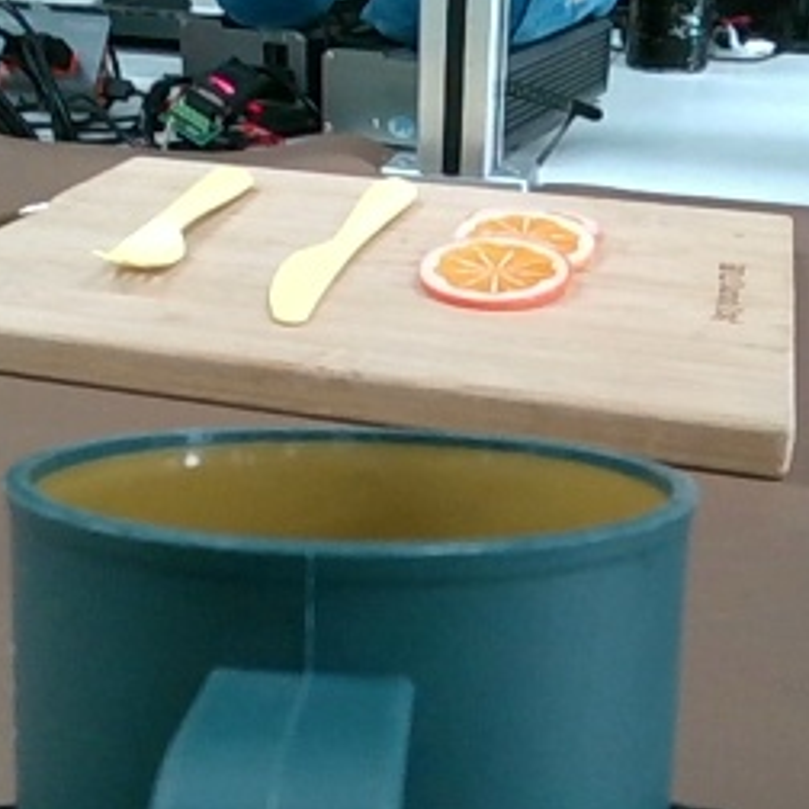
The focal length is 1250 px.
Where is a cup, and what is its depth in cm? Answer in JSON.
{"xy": [351, 672], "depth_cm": 11.1}
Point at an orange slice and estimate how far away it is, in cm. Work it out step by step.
Pixel: (470, 271)
Edges: (418, 271), (569, 271)
Size in pixels = 569 − 418 = 151 px
True size ≈ 5.6 cm
Depth = focal length × true size ÷ size in pixels = 1250 × 5.6 ÷ 151 = 46.4 cm
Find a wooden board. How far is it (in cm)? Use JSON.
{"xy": [662, 357], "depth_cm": 40.8}
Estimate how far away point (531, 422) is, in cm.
38.1
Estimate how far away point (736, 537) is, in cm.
33.5
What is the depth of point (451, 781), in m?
0.115
